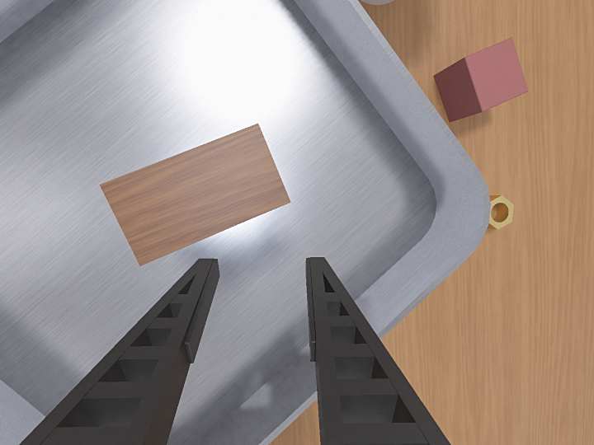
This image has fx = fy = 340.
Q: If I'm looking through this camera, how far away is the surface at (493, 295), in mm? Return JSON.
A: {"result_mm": 235}
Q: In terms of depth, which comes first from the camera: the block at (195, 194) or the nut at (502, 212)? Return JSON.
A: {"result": "block"}
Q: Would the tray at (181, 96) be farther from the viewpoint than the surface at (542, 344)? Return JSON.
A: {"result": false}
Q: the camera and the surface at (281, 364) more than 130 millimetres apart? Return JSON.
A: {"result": true}
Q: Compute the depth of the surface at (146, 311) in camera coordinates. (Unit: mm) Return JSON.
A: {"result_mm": 195}
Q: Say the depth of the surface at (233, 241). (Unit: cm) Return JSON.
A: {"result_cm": 19.9}
